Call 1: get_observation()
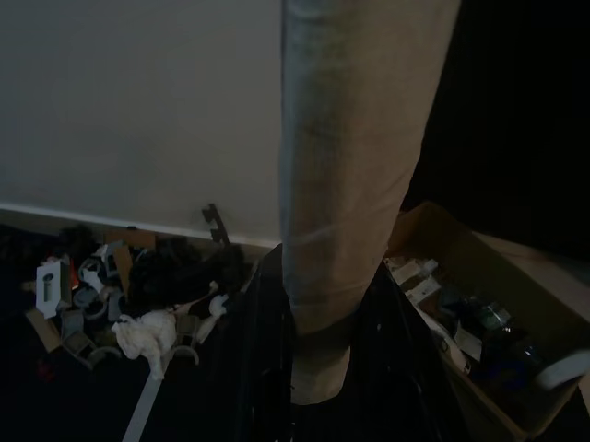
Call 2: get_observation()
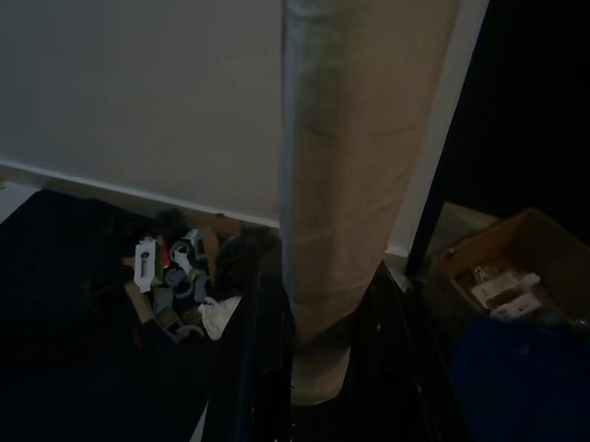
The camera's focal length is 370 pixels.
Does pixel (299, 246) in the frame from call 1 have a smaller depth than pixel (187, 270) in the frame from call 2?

Yes

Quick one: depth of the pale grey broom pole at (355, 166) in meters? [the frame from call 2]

0.057 metres

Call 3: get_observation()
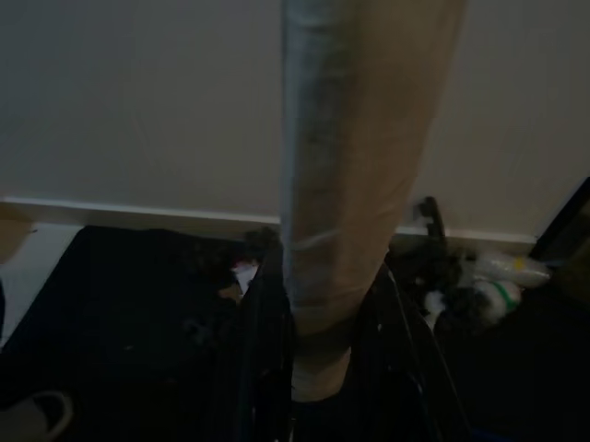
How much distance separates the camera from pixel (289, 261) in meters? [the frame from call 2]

0.066 metres

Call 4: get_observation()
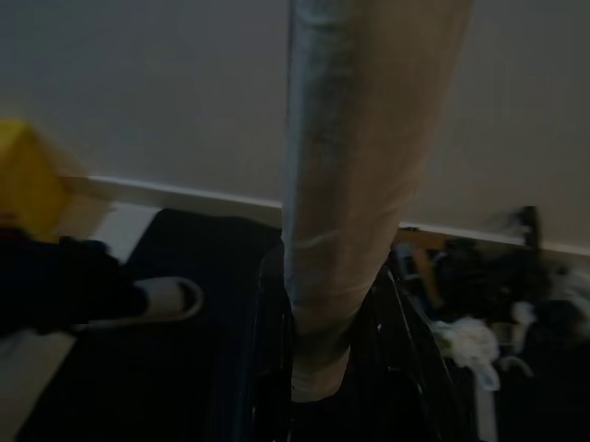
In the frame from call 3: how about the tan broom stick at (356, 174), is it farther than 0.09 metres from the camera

No

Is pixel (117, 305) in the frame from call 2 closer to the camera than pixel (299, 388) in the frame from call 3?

No

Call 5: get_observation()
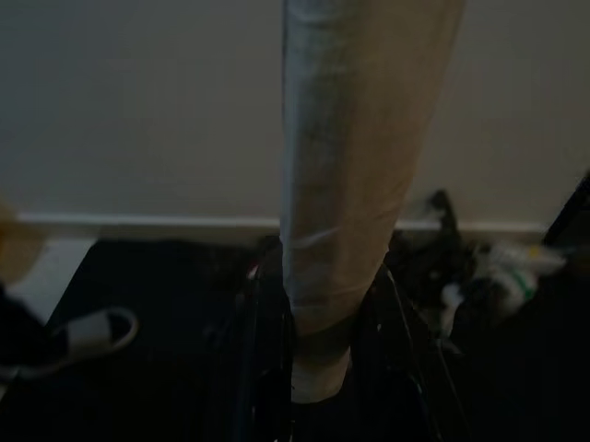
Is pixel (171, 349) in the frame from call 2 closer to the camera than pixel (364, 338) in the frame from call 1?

No

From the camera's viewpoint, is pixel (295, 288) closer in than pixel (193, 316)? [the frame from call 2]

Yes

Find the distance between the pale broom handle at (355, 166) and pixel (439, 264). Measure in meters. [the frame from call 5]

0.534 metres

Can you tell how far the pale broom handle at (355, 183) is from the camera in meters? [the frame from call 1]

0.057 metres

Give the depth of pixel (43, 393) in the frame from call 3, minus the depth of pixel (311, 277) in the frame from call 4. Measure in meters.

0.414 metres

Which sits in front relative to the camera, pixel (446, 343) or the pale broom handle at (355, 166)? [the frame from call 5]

The pale broom handle at (355, 166)

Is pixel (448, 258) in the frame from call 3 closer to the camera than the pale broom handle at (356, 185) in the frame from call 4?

No

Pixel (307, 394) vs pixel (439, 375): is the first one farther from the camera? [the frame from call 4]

Yes

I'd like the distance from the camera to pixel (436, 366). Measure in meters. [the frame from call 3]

0.064 metres

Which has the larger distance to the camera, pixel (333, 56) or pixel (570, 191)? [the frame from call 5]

Pixel (570, 191)

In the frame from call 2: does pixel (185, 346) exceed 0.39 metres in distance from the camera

Yes

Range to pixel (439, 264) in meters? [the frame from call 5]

0.544 metres

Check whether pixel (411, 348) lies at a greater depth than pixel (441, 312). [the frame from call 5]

No

